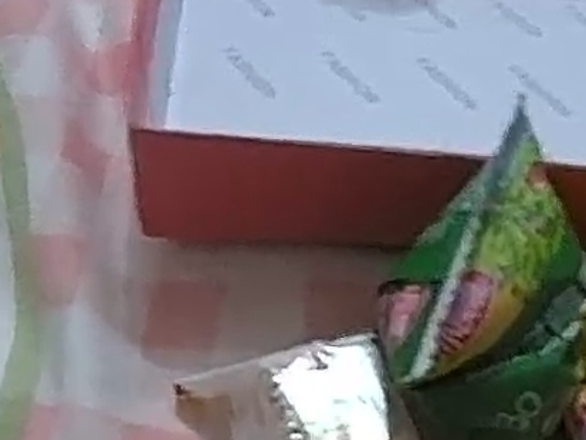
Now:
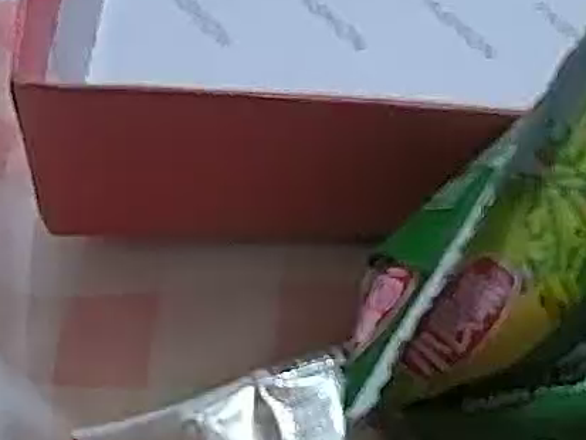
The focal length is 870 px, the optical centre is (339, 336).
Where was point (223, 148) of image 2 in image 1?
[276, 177]
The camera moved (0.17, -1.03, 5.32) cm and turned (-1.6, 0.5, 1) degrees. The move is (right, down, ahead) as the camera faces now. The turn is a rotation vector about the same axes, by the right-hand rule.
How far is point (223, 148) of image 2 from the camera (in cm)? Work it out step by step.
Same point in image 1: (276, 177)
Lens distortion: small
Corrected for the turn = (276, 177) rotated by (1.6, -0.5, -1) degrees = (265, 153)
Parallax in x = 265 - 223 = 42 px
Pixels from centre = 265 - 339 = -74 px
Depth = (focal length * move right - pixels from centre * move ahead) / parallax = (870 * 0.17 - (-74) * 5.32) / 42 = (147.9 - (-393.68)) / 42 = 541.58 / 42 = 12.9 cm
